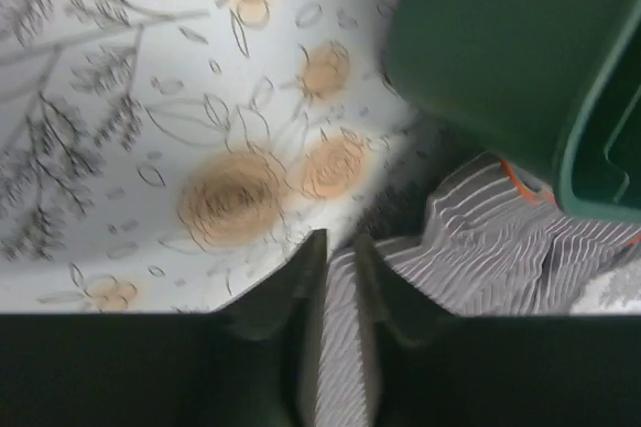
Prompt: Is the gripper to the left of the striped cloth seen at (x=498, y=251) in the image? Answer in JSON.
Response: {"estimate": true}

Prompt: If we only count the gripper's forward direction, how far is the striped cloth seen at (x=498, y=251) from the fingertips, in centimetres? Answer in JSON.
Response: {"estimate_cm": 5.5}

